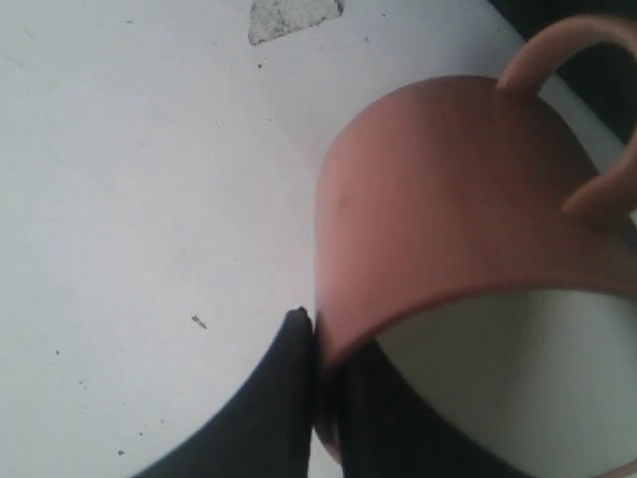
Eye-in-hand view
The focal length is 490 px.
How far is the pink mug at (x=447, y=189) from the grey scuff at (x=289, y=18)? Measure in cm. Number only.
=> 12.7
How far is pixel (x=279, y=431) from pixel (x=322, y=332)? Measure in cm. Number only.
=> 3.2
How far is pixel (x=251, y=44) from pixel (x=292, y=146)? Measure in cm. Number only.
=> 4.3
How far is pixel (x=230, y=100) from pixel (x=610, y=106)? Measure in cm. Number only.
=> 15.3
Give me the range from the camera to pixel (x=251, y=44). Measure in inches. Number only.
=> 7.6
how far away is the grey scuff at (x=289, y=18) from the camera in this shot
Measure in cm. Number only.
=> 19.4
